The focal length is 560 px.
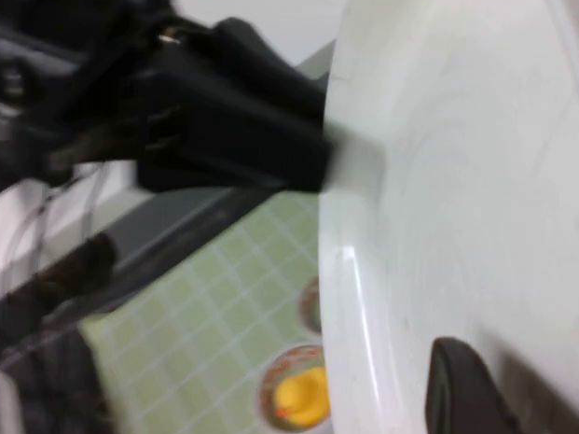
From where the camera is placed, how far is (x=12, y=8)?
0.21 m

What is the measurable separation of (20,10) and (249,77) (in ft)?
0.29

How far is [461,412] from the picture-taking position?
86 mm

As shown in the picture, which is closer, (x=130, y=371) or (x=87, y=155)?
(x=87, y=155)

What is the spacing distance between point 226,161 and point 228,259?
1.684 ft

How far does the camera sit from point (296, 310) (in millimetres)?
583

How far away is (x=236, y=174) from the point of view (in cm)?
17.8

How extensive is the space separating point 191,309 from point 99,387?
13.0cm

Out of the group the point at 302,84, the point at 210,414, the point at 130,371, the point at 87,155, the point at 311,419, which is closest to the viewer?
the point at 87,155

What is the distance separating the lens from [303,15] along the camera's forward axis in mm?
861

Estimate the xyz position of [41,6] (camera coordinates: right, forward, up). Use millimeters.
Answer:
(-90, 208, 77)

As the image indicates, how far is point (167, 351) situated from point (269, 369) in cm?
14.6

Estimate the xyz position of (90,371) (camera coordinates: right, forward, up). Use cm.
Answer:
(-22.6, 64.3, -17.5)

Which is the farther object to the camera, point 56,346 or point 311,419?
point 56,346

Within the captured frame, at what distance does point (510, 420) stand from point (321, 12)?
0.84m

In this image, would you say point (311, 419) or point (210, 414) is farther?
point (210, 414)

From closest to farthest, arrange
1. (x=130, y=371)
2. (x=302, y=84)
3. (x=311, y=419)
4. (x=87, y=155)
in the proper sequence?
(x=87, y=155), (x=302, y=84), (x=311, y=419), (x=130, y=371)

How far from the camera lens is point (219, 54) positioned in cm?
24.6

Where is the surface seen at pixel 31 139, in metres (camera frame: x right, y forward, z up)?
(-0.077, 0.171, 0.023)

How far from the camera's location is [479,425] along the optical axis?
8.3 cm

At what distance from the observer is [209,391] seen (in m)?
0.56

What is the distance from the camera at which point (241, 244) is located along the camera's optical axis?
0.69m

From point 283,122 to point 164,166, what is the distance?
0.04m
